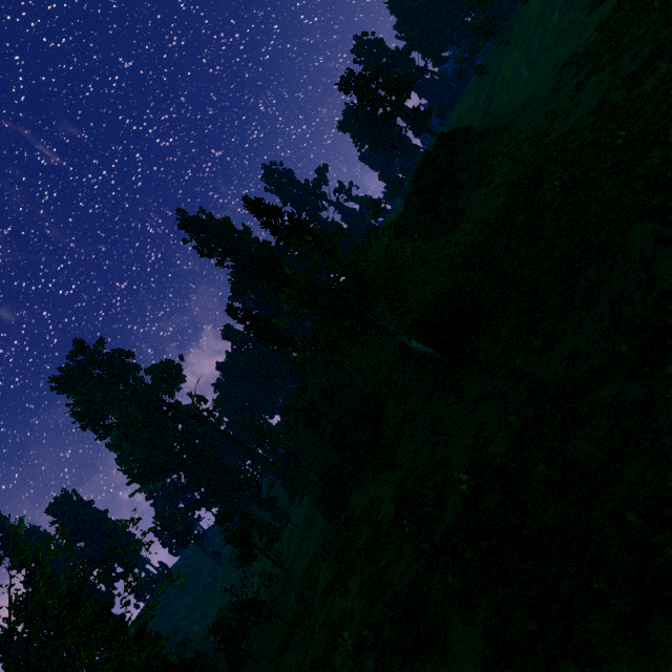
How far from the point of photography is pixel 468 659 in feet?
22.3

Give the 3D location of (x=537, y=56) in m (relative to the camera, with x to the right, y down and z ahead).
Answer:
(24.44, -34.02, 40.84)

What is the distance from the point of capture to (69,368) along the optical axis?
76188 millimetres

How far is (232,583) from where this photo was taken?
73750mm

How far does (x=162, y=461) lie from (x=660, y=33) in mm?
94776

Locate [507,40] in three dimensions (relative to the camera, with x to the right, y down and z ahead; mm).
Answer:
(29251, -50362, 57250)

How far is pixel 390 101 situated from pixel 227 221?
36531 millimetres

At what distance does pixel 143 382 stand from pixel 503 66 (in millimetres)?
88656

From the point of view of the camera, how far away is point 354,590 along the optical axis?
51.8 feet

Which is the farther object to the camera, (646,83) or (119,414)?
(119,414)

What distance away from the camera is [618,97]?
16.0 metres

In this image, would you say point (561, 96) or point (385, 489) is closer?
point (385, 489)

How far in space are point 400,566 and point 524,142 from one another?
28.1m

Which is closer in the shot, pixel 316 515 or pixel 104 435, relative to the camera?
pixel 316 515

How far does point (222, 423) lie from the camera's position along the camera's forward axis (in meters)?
71.8

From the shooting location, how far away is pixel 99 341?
7825 centimetres

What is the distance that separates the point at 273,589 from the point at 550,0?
91475 mm

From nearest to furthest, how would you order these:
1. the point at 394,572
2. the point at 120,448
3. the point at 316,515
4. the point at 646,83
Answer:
the point at 394,572 → the point at 646,83 → the point at 316,515 → the point at 120,448

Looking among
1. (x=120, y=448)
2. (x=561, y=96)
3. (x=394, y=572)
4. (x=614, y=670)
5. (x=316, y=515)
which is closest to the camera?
(x=614, y=670)

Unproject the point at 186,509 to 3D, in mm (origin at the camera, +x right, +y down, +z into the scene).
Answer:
(-33204, 38563, 74562)

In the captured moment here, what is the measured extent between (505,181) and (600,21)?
50.5 ft

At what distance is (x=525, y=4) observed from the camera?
55.0 meters

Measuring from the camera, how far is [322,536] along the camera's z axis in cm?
3328
